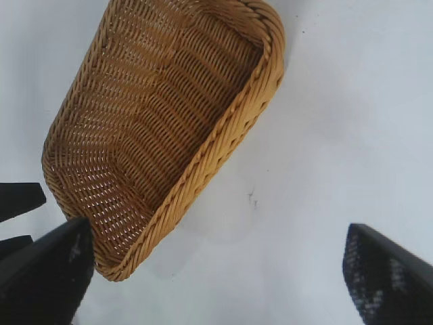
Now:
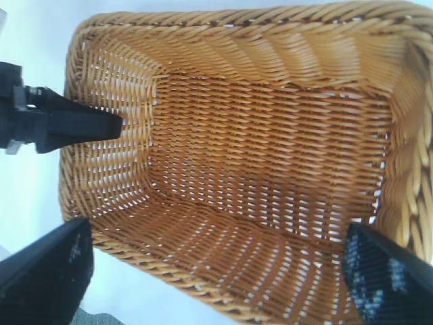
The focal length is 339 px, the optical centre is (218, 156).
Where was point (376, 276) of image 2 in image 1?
on the gripper
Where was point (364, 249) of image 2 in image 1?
on the gripper
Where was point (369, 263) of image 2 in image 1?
on the gripper
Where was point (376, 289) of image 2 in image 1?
on the gripper
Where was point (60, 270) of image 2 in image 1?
on the gripper
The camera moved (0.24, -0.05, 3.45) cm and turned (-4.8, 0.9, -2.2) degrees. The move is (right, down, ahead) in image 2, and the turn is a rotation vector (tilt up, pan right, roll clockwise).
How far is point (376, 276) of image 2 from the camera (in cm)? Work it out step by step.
In image 1: it moves with the camera, so can't triangulate
Estimated depth ≈ 9.9 cm
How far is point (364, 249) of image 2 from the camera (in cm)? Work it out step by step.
In image 1: it moves with the camera, so can't triangulate
Estimated depth ≈ 10.6 cm
